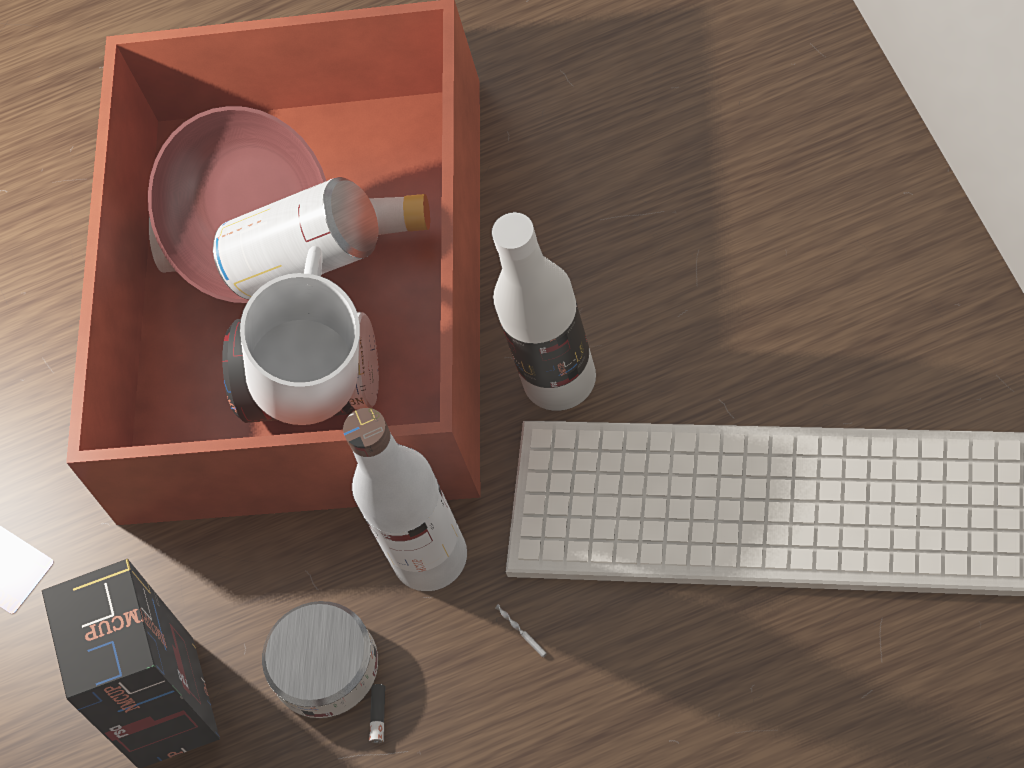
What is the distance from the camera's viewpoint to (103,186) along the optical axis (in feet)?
5.902

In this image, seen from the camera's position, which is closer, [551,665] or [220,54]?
[551,665]

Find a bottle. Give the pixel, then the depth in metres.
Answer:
(540, 319), 1.644 metres

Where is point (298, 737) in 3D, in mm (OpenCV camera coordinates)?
(-163, 269, 1680)

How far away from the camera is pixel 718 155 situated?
6.090ft

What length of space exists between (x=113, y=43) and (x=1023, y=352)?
79.6 cm

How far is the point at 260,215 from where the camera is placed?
173.0 centimetres

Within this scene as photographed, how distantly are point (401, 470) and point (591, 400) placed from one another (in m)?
0.249

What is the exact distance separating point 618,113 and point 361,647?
52.8 centimetres

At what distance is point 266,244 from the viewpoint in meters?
1.718

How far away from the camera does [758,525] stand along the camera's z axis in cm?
167.9

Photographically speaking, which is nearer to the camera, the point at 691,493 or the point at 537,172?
the point at 691,493

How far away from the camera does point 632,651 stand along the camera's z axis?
1667mm

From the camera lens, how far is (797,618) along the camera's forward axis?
5.437ft

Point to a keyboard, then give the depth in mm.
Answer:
(770, 507), 1684 mm

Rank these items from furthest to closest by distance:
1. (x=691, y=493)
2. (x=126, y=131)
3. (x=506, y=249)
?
(x=126, y=131), (x=691, y=493), (x=506, y=249)

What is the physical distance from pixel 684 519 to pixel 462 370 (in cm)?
20.7

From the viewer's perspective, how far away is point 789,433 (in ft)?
5.619

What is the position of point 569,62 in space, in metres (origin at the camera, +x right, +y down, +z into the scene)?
(0.050, -0.281, 1.925)
